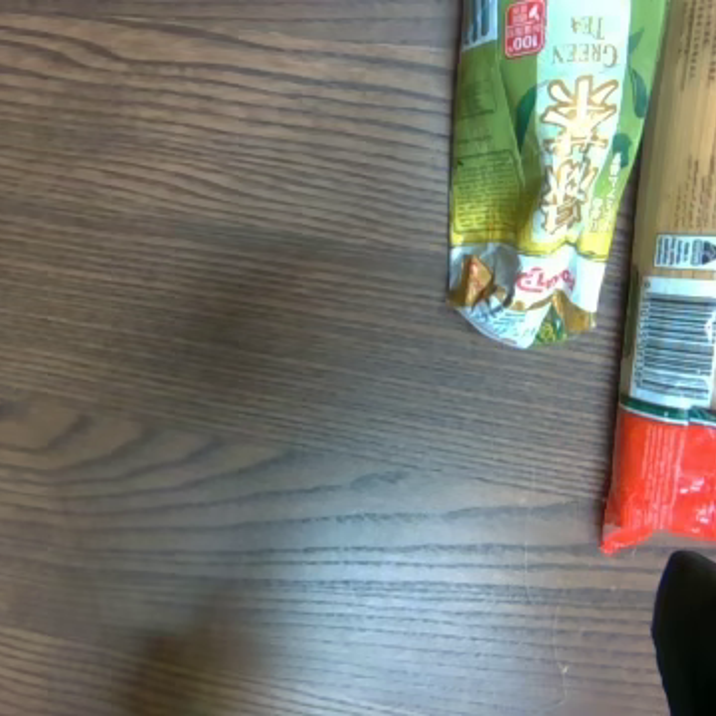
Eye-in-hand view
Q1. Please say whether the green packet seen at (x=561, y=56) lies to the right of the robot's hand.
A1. Yes.

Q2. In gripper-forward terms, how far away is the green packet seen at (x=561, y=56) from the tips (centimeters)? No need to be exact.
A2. 14 centimeters.

